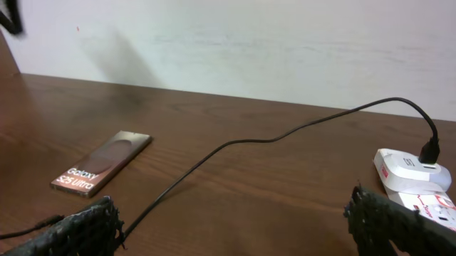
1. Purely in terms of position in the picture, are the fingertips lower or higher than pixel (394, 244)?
Higher.
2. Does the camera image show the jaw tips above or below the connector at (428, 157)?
Below.
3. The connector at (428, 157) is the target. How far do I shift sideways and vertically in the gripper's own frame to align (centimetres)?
Right 25.6 cm, then down 8.5 cm.
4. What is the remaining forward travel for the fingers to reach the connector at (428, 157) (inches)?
Around 7.0 in.
